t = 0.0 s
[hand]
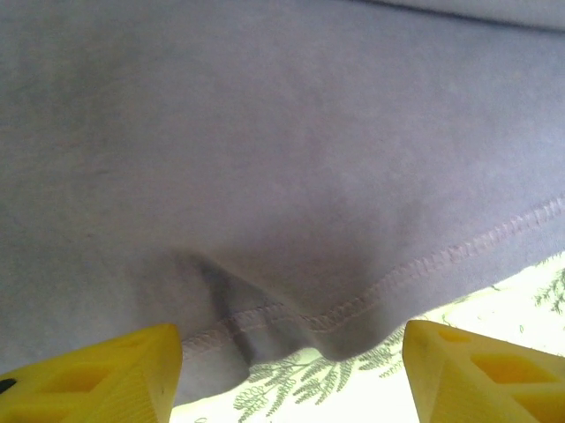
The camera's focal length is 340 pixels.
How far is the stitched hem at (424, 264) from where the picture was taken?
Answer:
about 12.0 cm
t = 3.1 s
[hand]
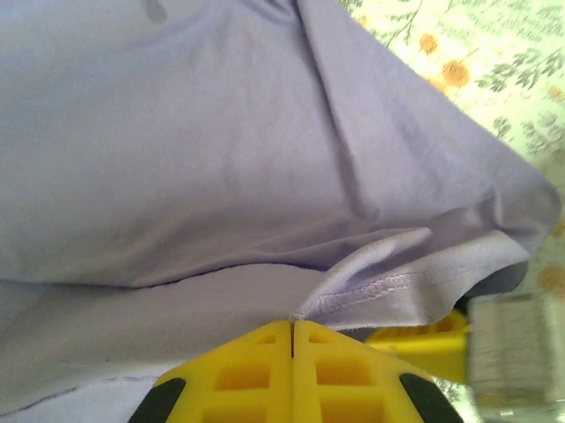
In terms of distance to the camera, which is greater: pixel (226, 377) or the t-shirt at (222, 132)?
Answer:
the t-shirt at (222, 132)
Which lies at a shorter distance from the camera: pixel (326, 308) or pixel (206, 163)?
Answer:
pixel (326, 308)
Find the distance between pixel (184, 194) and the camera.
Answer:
about 26.1 cm
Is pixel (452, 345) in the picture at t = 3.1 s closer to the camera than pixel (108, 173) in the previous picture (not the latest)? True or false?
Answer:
false
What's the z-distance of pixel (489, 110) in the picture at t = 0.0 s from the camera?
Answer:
about 11.5 cm
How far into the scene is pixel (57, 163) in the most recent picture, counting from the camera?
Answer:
about 25.5 cm
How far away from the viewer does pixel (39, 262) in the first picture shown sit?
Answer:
about 11.9 cm
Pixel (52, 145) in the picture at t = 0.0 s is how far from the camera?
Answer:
about 11.4 cm
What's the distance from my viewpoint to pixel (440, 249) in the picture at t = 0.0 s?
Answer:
about 12.0 cm
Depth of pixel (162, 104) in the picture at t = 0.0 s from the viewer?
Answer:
about 11.3 cm
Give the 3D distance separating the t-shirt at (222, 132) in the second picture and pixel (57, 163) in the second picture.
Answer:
about 12.4 cm
